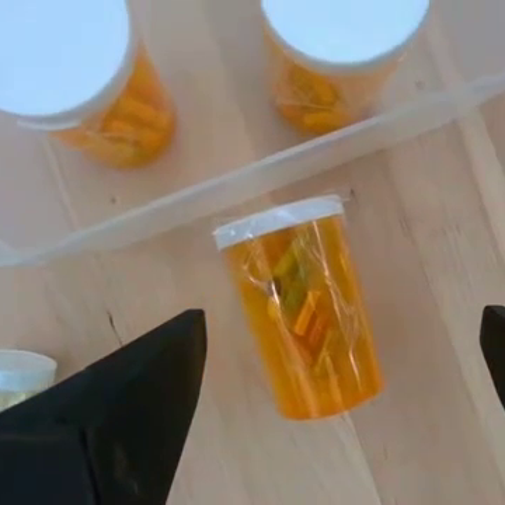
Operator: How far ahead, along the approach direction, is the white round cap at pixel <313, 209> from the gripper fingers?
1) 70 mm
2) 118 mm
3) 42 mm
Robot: 3
